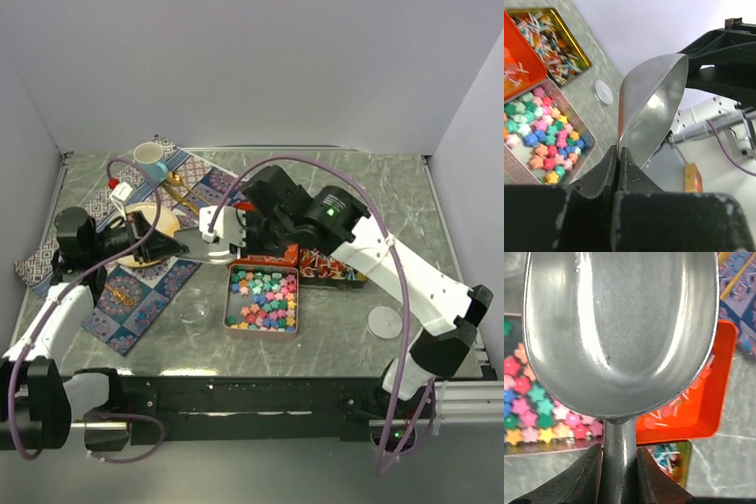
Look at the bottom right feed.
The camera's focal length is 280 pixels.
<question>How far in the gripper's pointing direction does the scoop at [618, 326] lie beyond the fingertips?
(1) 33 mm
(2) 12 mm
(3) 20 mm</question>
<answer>1</answer>
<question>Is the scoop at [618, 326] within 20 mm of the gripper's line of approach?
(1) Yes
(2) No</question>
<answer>2</answer>
